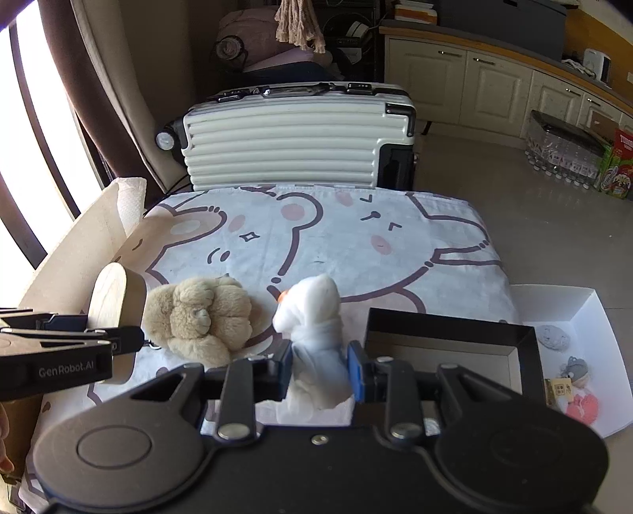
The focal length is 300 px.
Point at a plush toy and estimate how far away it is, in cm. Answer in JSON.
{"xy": [306, 316], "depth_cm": 13.6}
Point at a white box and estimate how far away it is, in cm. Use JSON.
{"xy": [574, 309], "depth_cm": 47.9}
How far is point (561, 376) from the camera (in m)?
0.422
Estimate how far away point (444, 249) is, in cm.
45.3
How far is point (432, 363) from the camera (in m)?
0.321
